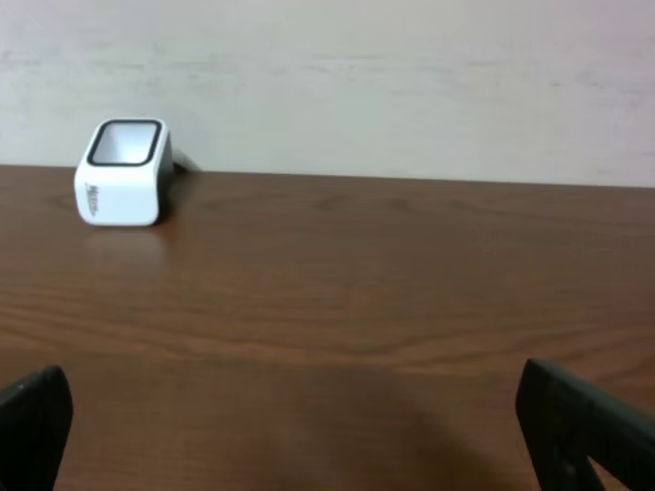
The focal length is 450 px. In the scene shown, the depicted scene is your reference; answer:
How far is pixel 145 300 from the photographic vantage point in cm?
36.7

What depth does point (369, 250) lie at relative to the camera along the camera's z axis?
45.3cm

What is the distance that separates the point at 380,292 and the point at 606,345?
174mm

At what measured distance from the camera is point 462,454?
0.267 meters

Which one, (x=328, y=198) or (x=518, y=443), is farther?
(x=328, y=198)

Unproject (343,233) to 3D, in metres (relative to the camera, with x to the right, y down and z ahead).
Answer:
(0.016, -0.013, 0.483)

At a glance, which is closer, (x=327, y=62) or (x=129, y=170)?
(x=129, y=170)

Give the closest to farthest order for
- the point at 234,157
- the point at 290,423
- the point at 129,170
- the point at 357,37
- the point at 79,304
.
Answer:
the point at 290,423 → the point at 79,304 → the point at 129,170 → the point at 357,37 → the point at 234,157

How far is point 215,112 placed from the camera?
566 millimetres

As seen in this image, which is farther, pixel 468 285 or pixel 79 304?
pixel 468 285

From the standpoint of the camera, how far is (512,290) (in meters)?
0.409

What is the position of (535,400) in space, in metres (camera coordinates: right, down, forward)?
(0.042, 0.032, 0.095)

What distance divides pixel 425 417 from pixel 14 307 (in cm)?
33.6

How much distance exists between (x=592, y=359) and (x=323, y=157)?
0.382 meters

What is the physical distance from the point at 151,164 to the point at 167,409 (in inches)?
10.75

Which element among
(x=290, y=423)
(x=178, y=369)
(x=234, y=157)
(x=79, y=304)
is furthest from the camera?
(x=234, y=157)

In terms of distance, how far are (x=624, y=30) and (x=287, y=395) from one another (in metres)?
0.537

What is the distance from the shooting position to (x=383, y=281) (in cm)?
41.2

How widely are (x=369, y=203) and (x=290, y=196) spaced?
98 mm

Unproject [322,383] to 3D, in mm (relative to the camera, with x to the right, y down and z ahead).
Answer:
(-4, 95, 305)

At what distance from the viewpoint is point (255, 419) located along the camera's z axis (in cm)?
27.6

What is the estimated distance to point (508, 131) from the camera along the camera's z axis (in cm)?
57.9

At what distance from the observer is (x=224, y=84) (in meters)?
0.547
